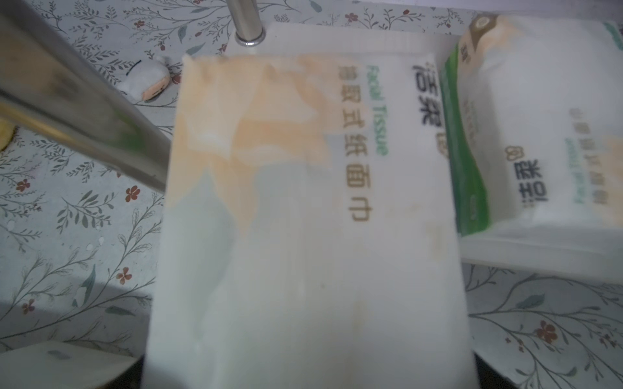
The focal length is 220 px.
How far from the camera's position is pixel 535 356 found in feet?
0.599

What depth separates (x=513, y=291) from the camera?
0.652 ft

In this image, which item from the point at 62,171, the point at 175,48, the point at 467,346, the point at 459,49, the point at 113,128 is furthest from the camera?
the point at 175,48

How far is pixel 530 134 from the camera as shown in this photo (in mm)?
112

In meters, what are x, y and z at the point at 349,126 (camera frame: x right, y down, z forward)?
(0.012, -0.017, 0.063)

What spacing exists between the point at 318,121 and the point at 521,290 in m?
0.257

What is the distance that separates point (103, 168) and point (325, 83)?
1.001ft

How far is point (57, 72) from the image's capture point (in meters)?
0.067

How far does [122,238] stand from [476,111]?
32.5 cm

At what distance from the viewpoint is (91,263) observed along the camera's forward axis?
0.711 feet

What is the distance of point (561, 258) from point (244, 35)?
303 mm

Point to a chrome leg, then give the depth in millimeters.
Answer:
[246,19], 202 millimeters

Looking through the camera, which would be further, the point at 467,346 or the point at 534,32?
the point at 534,32

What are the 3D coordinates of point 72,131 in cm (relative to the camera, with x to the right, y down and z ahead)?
(-8.1, -1.9, 7.5)

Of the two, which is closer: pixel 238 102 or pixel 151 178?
pixel 238 102

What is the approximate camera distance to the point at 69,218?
232 millimetres

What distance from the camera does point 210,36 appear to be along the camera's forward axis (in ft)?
1.037

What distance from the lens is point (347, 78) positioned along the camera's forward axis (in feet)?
0.220
